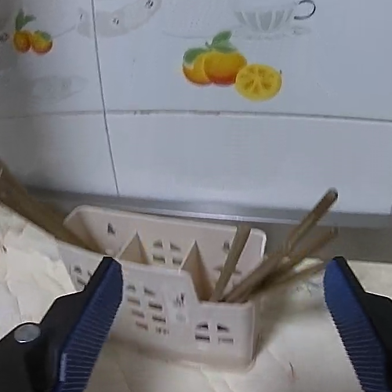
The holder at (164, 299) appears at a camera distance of 300 mm.
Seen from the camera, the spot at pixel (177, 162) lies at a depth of 403 mm.
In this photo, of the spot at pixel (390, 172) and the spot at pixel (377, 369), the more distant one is the spot at pixel (390, 172).
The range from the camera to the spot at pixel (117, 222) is 359 mm.
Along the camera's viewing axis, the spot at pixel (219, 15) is 309 mm out.
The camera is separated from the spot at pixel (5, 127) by 451 mm.
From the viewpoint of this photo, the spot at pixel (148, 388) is 325 mm away.
